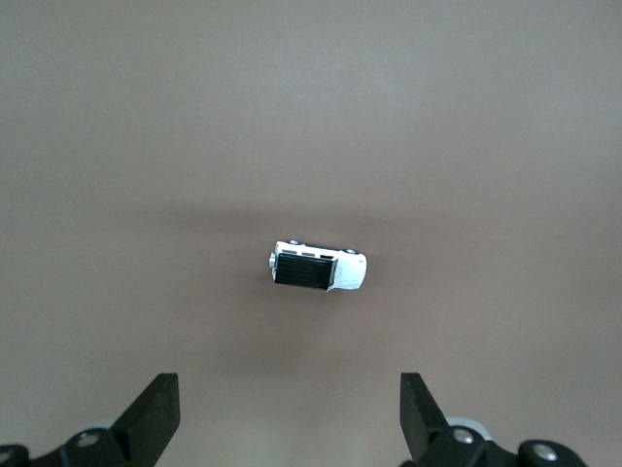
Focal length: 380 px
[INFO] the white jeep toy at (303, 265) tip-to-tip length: 127 millimeters.
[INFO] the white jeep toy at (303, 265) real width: 56 millimeters.
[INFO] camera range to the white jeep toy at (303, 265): 480 millimeters.
